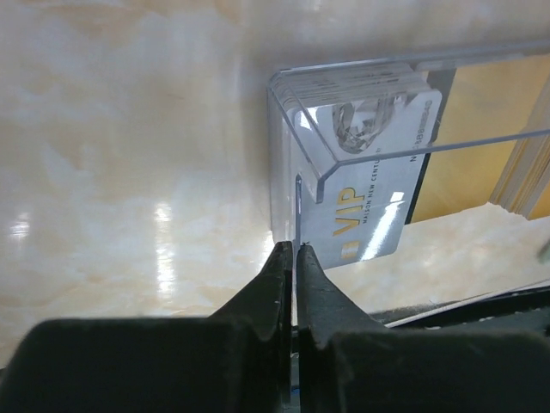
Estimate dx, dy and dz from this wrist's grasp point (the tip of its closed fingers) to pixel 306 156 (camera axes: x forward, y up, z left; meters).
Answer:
(-0.025, 0.036, -0.003)

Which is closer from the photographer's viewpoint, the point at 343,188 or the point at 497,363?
the point at 497,363

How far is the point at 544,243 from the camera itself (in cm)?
27.9

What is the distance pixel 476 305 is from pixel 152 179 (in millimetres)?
312

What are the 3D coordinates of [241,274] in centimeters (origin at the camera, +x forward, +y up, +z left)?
(20.8, -3.8, 1.9)

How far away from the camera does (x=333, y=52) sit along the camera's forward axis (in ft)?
0.448

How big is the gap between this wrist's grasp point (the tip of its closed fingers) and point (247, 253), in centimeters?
5.3

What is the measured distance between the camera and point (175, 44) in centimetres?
12.2

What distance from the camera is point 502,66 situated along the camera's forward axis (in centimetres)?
15.5

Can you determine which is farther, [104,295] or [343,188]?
[104,295]

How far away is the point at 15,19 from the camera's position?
108 mm

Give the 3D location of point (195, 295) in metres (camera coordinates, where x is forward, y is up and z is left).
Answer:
(0.210, -0.050, 0.044)

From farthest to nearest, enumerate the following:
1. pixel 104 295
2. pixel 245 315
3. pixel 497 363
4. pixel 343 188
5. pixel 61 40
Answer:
pixel 104 295 > pixel 343 188 > pixel 61 40 > pixel 245 315 > pixel 497 363

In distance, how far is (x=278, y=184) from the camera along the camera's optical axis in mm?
163

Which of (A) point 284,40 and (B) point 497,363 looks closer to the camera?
(B) point 497,363

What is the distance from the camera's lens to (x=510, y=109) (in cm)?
15.9

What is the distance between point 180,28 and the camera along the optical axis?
0.392ft

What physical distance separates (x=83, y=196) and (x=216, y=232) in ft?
0.195

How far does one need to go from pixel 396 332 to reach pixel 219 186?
13.7cm

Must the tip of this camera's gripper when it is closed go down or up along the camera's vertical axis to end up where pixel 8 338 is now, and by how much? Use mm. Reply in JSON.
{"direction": "down", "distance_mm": 48}

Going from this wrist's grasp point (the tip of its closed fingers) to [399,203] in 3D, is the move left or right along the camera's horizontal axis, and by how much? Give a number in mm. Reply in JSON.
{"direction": "right", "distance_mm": 44}

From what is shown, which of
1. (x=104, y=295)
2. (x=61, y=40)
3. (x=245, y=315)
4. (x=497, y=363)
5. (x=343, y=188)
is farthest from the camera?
(x=104, y=295)

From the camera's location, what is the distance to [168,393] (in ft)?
0.100

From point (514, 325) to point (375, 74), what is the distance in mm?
364

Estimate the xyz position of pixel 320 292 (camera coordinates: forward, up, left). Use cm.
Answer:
(9.5, -2.2, -1.2)

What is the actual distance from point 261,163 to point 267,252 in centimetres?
5.9

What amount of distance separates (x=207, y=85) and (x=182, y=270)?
99 millimetres
